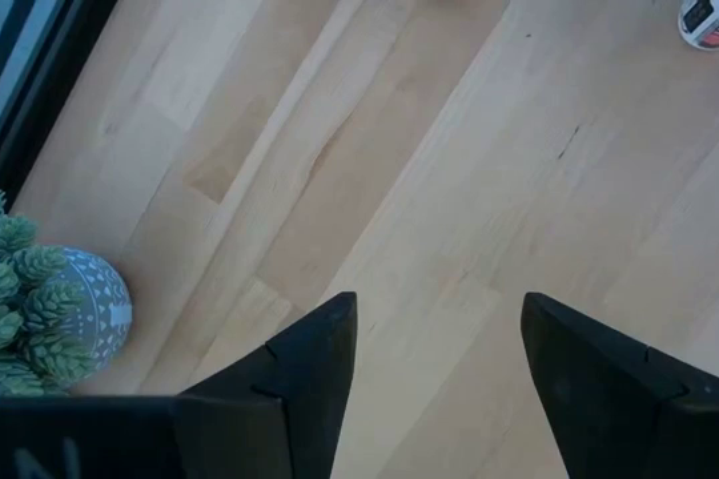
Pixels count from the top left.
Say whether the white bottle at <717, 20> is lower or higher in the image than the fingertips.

In the image, the white bottle at <717, 20> appears higher than the fingertips.

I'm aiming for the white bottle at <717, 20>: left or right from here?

That's right.

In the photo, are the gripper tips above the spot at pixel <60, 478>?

Yes.

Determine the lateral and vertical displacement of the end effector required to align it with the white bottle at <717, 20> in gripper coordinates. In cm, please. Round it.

Go 14 centimetres to the right and 9 centimetres up.

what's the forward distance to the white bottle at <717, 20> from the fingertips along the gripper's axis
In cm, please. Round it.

That'd be 13 centimetres.

